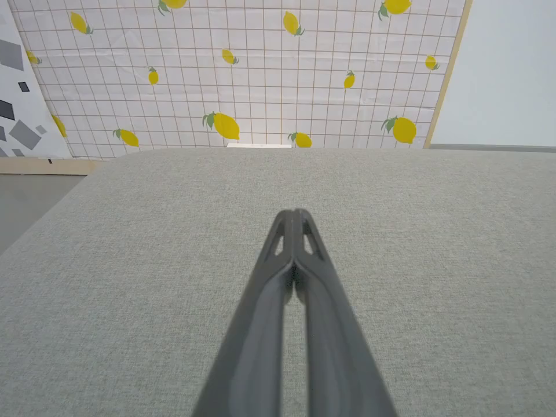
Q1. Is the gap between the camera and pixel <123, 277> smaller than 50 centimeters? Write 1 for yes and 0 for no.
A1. 1

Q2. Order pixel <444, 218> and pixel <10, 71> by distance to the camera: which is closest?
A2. pixel <444, 218>

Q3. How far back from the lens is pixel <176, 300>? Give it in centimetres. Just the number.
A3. 22

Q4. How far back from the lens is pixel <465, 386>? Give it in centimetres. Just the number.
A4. 17

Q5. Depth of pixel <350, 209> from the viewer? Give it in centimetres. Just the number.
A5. 30

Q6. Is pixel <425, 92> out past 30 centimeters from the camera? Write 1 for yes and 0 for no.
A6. 1

